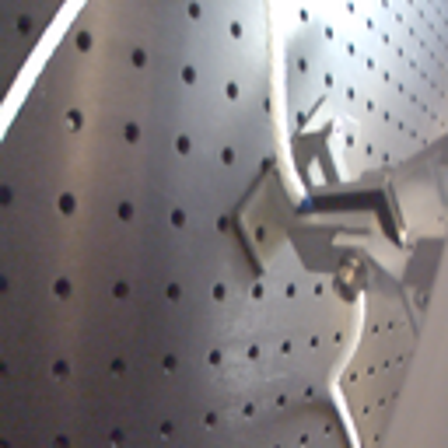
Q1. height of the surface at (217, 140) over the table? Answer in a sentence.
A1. Its height is 0.0 centimeters.

